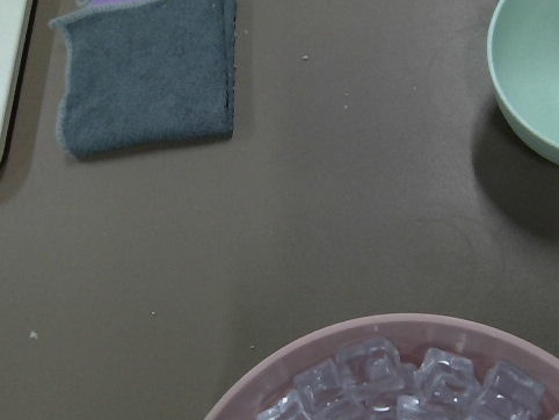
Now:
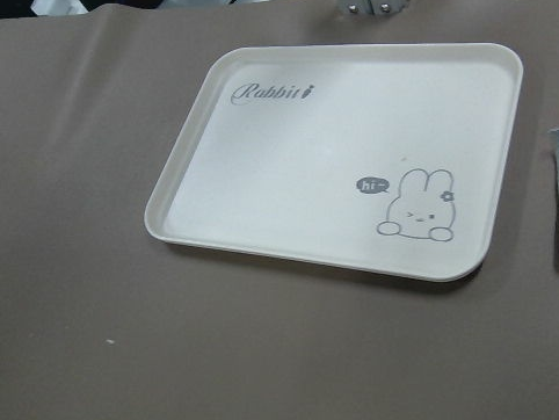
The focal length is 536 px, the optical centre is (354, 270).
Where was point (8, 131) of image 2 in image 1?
out of view
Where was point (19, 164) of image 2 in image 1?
out of view
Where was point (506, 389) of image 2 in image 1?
[20, 284]
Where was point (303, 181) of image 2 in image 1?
out of view
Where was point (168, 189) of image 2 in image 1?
out of view
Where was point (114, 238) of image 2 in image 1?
out of view
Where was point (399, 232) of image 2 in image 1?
out of view
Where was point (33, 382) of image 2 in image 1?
out of view
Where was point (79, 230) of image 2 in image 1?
out of view
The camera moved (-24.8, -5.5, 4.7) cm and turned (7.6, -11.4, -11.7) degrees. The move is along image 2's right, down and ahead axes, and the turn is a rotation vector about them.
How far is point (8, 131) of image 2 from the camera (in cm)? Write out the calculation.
Same point in image 1: out of view, so can't triangulate
Estimated depth: about 62.3 cm
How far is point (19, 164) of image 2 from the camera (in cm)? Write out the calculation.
Same point in image 1: out of view, so can't triangulate
Estimated depth: about 59.1 cm
